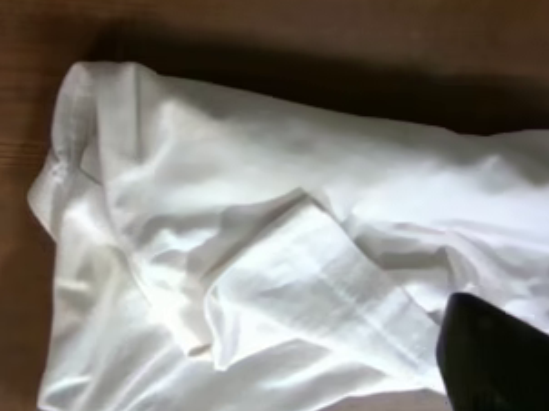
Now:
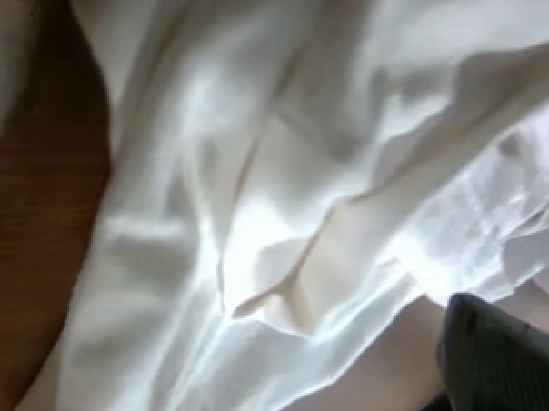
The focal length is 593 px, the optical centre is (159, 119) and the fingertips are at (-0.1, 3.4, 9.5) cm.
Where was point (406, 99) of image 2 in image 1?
[178, 230]
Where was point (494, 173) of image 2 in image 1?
[363, 273]
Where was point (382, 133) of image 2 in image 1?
[173, 249]
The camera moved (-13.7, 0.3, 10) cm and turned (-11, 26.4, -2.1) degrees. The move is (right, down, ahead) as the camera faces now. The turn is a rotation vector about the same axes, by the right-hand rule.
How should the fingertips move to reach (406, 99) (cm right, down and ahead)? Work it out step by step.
Match in image 1: (178, 230)
Lens distortion: small
With the camera's turn undone = (178, 230) rotated by (11, -26.4, 2.1) degrees = (-113, 113)
Parallax in x = -113 - 406 = -519 px
Pixels from centre = -113 - 159 = -272 px
Depth = (focal length * move right - pixels from centre * move ahead) / parallax = (593 * (-13.7) - (-272) * 10) / (-519) = (-8124.1 - (-2720)) / (-519) = -5404.1 / (-519) = 10.4 cm
Right of the camera = (x - centre x) * depth / focal length = (406 - 159) * 10.4 / 593 = 4.3 cm
Down from the camera = (y - centre y) * depth / focal length = (99 - 119) * 10.4 / 593 = -0.4 cm
From the fingertips = (right, down, depth) - fingertips = (4.3, -0.4, 10.4) - (-0.1, 3.4, 9.5) = (4.4, -3.8, 0.9) cm
Between the fingers? no
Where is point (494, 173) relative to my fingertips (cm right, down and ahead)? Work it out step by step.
Match in image 1: (363, 273)
Lens distortion: small
With the camera's turn undone = (363, 273) rotated by (11, -26.4, 2.1) degrees = (76, 152)
Parallax in x = 76 - 494 = -418 px
Pixels from centre = 76 - 159 = -83 px
Depth = (focal length * move right - pixels from centre * move ahead) / parallax = (593 * (-13.7) - (-83) * 10) / (-418) = (-8124.1 - (-830)) / (-418) = -7294.1 / (-418) = 17.4 cm
Right of the camera = (x - centre x) * depth / focal length = (494 - 159) * 17.4 / 593 = 9.8 cm
Down from the camera = (y - centre y) * depth / focal length = (173 - 119) * 17.4 / 593 = 1.6 cm
From the fingertips = (right, down, depth) - fingertips = (9.8, 1.6, 17.4) - (-0.1, 3.4, 9.5) = (9.9, -1.8, 7.9) cm
Between the fingers? no
